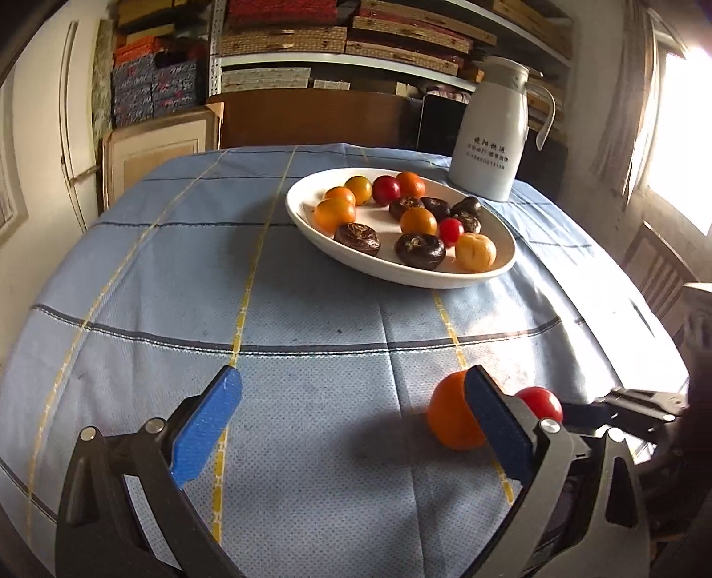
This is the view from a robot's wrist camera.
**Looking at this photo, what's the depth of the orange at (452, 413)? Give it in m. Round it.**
0.12 metres

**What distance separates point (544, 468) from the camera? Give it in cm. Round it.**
5 centimetres

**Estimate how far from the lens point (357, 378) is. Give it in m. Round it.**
0.16 metres

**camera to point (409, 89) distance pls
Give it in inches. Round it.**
40 inches

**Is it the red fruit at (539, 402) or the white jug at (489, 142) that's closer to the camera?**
The red fruit

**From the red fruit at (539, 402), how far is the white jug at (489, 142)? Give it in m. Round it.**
0.46 metres

